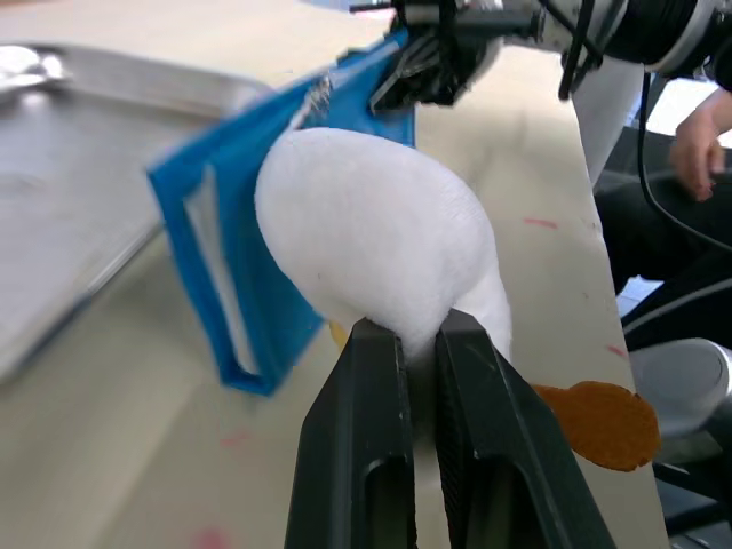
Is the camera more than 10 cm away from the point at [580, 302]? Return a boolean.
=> true
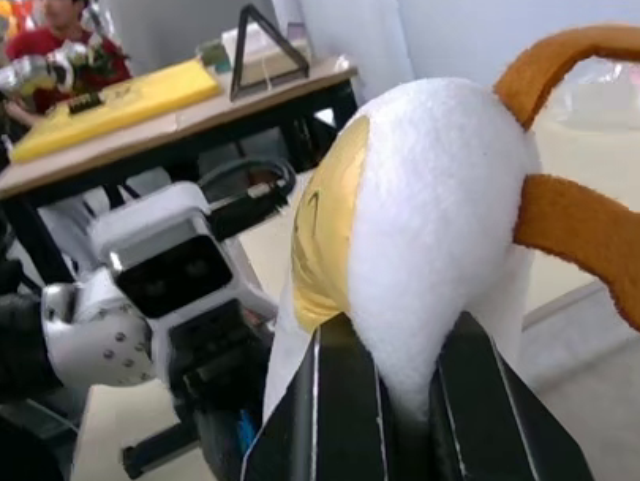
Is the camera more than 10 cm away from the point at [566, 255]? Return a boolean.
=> false
